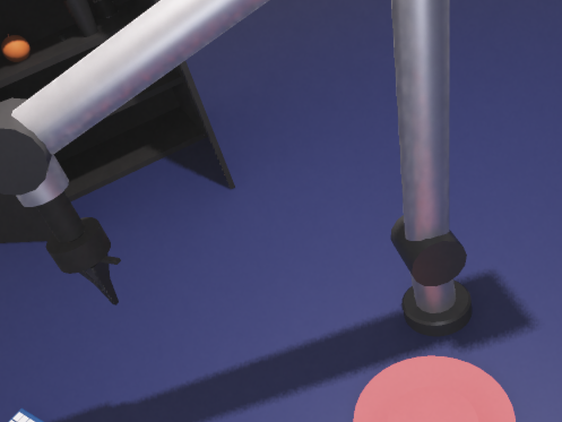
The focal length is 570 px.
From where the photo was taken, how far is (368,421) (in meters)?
0.845

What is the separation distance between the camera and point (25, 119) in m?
0.660

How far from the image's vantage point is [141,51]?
0.640m

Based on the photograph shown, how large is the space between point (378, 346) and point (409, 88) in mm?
452

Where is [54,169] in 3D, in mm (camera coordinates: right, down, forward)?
(-286, -53, 711)

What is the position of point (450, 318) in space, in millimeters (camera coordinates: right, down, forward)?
(279, 177, 934)

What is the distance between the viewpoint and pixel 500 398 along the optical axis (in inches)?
32.08

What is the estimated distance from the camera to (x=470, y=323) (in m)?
0.959

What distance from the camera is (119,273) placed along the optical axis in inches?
53.87

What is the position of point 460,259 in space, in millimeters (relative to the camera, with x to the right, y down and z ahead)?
(274, 75, 875)

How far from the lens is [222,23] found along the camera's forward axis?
0.645 metres

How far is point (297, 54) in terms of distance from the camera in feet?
7.218

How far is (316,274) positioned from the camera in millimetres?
1166
